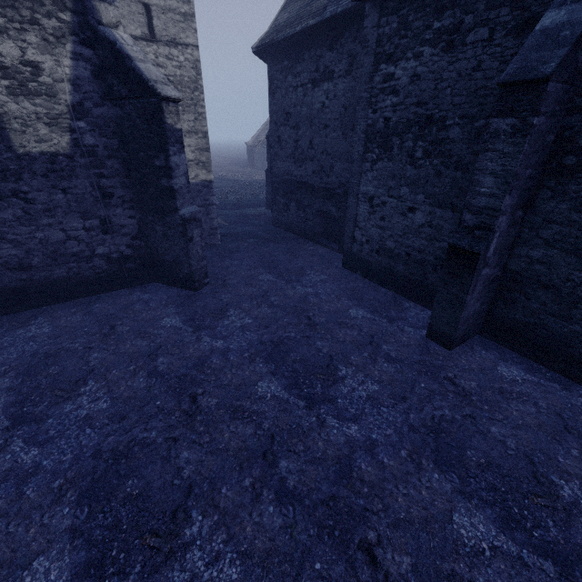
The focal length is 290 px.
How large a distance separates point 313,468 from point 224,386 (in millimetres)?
2140

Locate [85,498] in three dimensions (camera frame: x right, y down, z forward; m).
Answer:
(-2.58, 2.61, 3.66)

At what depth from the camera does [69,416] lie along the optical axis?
4.74 m

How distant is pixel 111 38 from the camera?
6.07 metres

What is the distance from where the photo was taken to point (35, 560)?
313 centimetres

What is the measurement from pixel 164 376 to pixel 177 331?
4.75 feet

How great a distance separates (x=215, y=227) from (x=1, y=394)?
8.42 meters

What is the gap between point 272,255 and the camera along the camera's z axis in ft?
36.7

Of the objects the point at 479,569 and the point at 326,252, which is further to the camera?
the point at 326,252

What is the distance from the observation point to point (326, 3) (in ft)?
27.8

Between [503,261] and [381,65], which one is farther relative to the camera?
[381,65]

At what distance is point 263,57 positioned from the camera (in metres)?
13.0

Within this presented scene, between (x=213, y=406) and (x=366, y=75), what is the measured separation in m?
8.56

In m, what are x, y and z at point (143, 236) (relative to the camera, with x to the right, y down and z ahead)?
(-4.26, -1.56, 8.38)

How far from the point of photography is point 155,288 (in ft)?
28.5

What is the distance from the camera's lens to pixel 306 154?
1123cm

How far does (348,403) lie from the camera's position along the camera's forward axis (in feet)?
16.4

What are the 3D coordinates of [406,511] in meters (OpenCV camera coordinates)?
(1.41, 2.69, 3.55)

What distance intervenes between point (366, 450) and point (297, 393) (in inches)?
57.1

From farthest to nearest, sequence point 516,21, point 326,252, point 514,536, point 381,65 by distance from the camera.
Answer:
point 326,252 > point 381,65 > point 516,21 > point 514,536

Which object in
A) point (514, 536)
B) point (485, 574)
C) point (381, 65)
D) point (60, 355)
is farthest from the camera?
point (381, 65)

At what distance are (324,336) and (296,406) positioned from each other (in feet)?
6.79

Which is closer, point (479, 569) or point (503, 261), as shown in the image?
point (479, 569)
